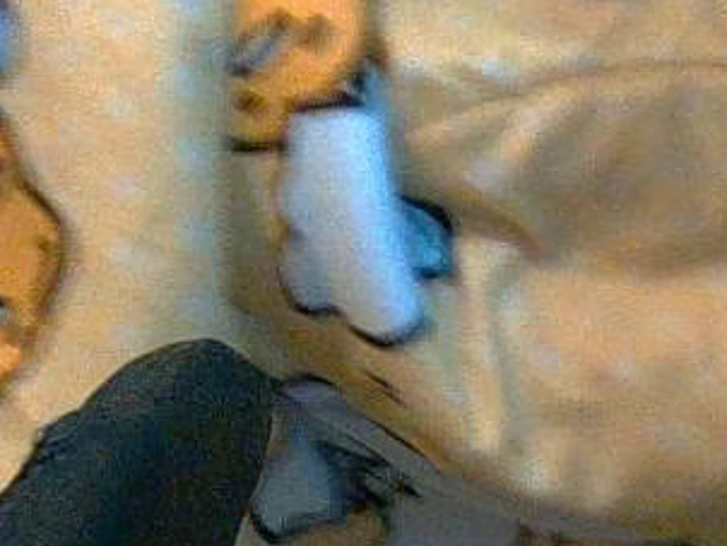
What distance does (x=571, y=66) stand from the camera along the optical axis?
0.342 meters

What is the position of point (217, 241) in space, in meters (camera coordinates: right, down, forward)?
(-0.052, -0.011, 0.371)

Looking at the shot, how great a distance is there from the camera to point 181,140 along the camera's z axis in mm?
355

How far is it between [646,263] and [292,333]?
0.478 ft

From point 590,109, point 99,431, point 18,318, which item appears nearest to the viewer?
point 99,431

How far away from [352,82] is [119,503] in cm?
28.2

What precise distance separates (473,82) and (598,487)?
158 millimetres

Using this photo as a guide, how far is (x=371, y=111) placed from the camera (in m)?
0.341

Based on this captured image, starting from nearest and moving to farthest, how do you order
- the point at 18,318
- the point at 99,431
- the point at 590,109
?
1. the point at 99,431
2. the point at 590,109
3. the point at 18,318

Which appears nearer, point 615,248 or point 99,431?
point 99,431

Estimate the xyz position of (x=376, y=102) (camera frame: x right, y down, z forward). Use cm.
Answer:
(0.6, -5.9, 34.4)

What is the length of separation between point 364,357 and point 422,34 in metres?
0.119

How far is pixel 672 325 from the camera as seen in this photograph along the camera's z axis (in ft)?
1.167

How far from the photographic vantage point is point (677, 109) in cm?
33.8

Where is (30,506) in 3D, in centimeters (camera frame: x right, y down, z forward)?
(-2.3, 1.6, 7.0)

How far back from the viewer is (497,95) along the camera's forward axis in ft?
1.137

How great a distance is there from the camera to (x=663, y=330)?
1.169 feet

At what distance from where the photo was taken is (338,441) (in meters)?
0.479

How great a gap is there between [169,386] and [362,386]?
310mm

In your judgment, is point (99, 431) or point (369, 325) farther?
point (369, 325)

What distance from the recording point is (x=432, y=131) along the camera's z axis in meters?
0.351

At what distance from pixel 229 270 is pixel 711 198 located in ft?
0.600
